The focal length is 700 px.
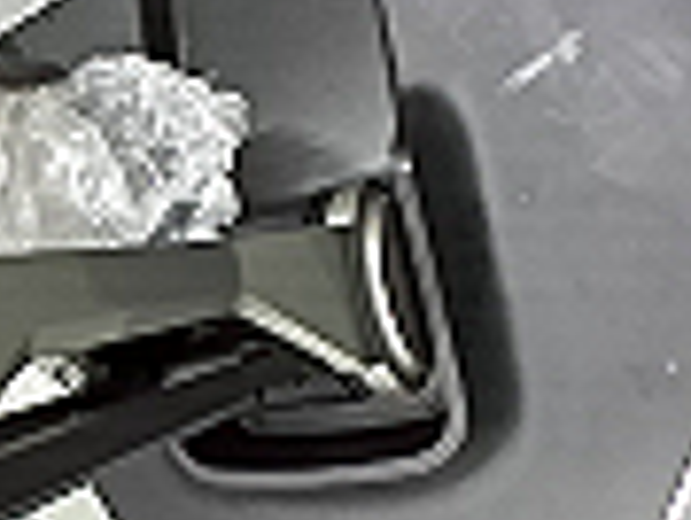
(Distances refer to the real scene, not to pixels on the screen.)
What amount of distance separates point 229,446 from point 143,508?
9.9cm

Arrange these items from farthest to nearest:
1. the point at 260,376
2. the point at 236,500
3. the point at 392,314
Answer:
the point at 236,500 → the point at 392,314 → the point at 260,376

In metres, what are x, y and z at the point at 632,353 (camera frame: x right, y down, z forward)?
(0.148, 0.049, 0.380)

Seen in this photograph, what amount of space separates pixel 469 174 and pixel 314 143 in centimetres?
14.5

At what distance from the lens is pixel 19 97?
1.069 ft

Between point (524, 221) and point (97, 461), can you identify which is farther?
point (524, 221)

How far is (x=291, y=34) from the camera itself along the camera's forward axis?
53.8cm

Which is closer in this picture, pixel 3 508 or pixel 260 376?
pixel 3 508

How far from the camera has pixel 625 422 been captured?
379mm

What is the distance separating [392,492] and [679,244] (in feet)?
0.684

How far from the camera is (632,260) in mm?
384

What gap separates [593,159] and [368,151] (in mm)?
154

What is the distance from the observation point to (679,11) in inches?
15.21

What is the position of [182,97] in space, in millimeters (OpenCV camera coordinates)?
(-97, -97, 414)

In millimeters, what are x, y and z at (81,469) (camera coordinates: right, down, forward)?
(-79, 63, 203)

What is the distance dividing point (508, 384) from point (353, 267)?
4.68 inches

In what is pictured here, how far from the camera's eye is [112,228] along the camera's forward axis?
35.1cm

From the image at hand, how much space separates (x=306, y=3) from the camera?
0.532m

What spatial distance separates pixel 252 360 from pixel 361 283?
0.078 m

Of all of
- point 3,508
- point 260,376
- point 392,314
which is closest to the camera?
point 3,508

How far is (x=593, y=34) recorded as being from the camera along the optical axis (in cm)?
40.2

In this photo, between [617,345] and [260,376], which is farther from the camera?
[617,345]

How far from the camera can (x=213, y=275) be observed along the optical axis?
0.257m
